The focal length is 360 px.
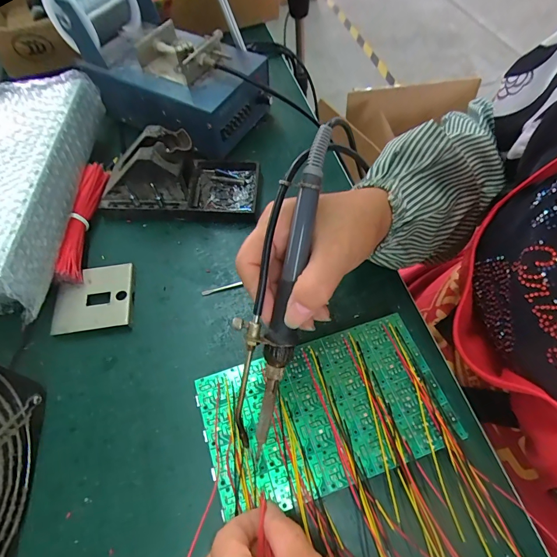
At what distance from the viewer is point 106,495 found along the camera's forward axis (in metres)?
0.249

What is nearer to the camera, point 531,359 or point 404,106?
point 531,359

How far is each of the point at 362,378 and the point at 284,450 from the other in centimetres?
7.8

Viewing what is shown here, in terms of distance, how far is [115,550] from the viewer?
0.233m

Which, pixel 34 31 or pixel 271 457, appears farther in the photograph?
pixel 34 31

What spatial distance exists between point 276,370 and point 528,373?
0.491 ft

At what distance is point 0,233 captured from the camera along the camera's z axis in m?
0.278

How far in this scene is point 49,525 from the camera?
0.791ft

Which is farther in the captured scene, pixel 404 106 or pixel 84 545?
pixel 404 106

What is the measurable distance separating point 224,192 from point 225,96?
0.096 metres

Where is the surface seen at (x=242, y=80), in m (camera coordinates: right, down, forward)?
(-0.038, -0.210, 0.377)

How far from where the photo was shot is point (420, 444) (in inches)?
9.81

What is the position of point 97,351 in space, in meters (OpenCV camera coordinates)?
(-0.153, 0.062, 0.302)

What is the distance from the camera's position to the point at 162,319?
316 millimetres

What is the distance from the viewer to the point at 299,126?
0.431 m

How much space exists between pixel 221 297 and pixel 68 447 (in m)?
0.163

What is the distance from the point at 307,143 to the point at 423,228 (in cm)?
21.3

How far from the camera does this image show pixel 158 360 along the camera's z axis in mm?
296

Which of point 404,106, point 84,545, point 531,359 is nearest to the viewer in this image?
point 531,359

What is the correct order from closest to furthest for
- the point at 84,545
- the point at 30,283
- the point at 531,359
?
the point at 531,359, the point at 84,545, the point at 30,283

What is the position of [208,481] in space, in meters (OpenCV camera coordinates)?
(-0.050, 0.143, 0.251)

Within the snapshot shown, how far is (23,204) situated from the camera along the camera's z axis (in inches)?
11.50
